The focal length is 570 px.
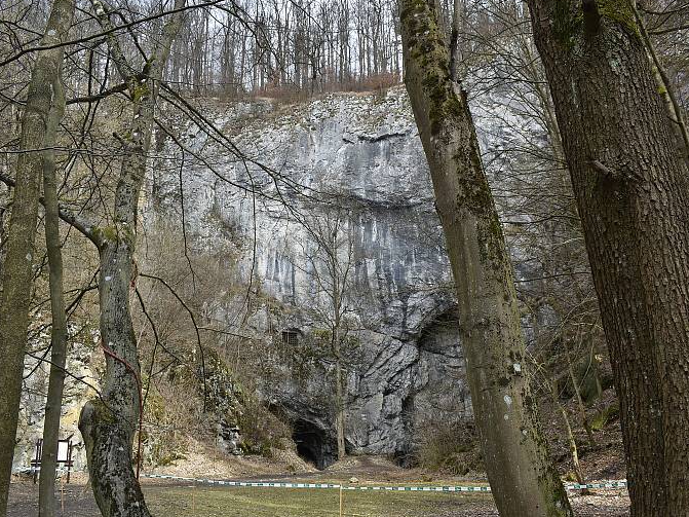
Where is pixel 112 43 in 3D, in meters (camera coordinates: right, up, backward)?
(-1.67, 1.55, -4.18)

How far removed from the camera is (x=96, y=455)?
3446 mm

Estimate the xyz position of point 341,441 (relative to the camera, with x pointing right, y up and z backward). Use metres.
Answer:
(-0.12, -7.15, -22.47)

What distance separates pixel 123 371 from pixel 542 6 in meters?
3.12

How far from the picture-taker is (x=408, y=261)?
27879mm

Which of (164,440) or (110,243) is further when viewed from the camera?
(164,440)

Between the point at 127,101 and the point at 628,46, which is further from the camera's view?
the point at 127,101

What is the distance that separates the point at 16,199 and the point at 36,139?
1.11 feet

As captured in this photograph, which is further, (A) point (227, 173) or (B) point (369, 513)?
(A) point (227, 173)

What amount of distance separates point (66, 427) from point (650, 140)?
1413cm

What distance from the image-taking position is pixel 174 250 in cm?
2151

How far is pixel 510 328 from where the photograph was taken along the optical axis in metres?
2.04

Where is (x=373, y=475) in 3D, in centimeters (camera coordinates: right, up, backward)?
(92, -689, -1824)

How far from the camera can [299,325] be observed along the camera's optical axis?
87.9 ft

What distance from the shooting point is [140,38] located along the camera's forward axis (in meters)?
4.95

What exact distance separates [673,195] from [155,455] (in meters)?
16.4

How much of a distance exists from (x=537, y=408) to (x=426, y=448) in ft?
59.7

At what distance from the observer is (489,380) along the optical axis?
199 centimetres

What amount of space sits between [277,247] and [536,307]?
18.6 meters

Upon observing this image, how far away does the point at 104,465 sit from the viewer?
342 centimetres

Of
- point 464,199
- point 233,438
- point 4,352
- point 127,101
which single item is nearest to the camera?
point 464,199

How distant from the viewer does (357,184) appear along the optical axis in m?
28.9

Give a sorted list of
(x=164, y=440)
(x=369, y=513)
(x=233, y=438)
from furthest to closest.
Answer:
(x=233, y=438), (x=164, y=440), (x=369, y=513)
